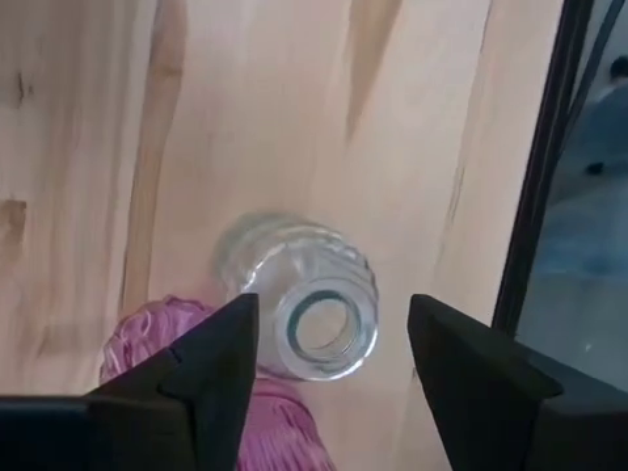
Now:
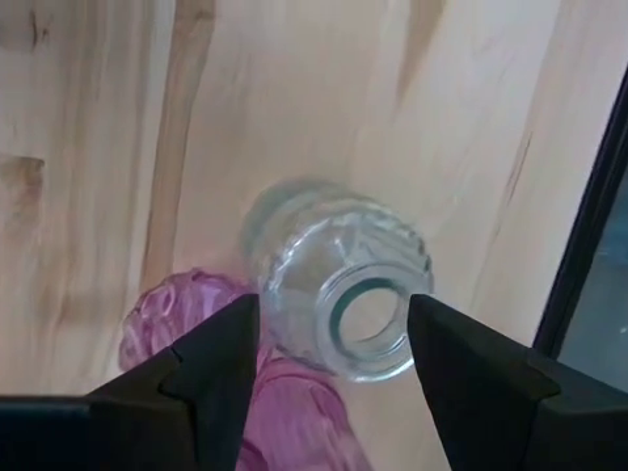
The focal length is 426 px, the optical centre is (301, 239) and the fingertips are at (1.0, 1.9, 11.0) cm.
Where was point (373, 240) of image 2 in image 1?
[323, 259]
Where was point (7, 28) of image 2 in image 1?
out of view
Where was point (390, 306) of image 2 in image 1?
[340, 315]
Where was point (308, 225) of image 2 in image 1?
[267, 249]
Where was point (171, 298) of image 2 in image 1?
[148, 322]
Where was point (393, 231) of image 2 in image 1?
[341, 252]
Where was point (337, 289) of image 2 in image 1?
[292, 301]
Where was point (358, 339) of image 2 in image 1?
[316, 346]
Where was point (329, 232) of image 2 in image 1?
[285, 255]
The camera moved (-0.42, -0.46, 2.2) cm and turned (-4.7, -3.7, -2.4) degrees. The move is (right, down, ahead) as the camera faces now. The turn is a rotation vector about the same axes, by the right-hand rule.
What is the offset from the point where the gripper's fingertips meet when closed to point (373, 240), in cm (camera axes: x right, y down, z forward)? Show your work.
Same point in image 1: (323, 259)
Lens distortion: small
With the camera's turn undone = (323, 259) rotated by (4.7, 3.7, 2.4) degrees = (351, 226)
Disparity in x = 351 - 373 = -22 px
Pixels from centre = 351 - 301 = 50 px
Depth = (focal length · move right - pixels from centre · move ahead) / disparity = (426 · (-0.42) - 50 · 2.2) / (-22) = (-178.92 - 110) / (-22) = -288.92 / (-22) = 13.1 cm
Right of the camera = (x - centre x) · depth / focal length = (373 - 301) · 13.1 / 426 = 2.2 cm
Down from the camera = (y - centre y) · depth / focal length = (240 - 239) · 13.1 / 426 = 0.0 cm
Offset = (right, down, depth) - fingertips = (2.2, 0.0, 13.1) - (1.0, 1.9, 11.0) = (1.2, -1.9, 2.1) cm
Would the fingertips close on that exact spot? no
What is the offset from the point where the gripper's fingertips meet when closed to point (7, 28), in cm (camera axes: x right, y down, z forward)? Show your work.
Same point in image 1: out of view, so can't triangulate
Estimated depth ≈ 16.1 cm
Right of the camera ≈ -11.3 cm
Down from the camera ≈ -8.1 cm
Offset = (right, down, depth) - fingertips = (-11.3, -8.1, 16.1) - (1.0, 1.9, 11.0) = (-12.3, -10.0, 5.1) cm
Would the fingertips close on that exact spot? no
